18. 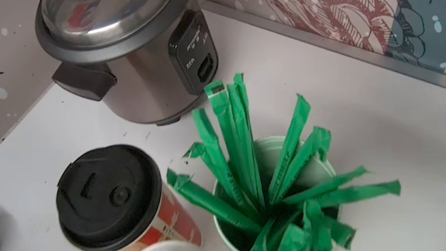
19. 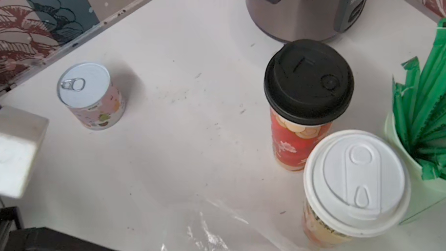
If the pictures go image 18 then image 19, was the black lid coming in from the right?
no
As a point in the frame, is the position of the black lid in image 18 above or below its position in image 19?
below
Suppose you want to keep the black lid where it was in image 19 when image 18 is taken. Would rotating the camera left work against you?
no
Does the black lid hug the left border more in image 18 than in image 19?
yes
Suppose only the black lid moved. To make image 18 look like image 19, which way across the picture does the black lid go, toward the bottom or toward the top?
toward the top
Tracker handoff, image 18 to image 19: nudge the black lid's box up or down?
up
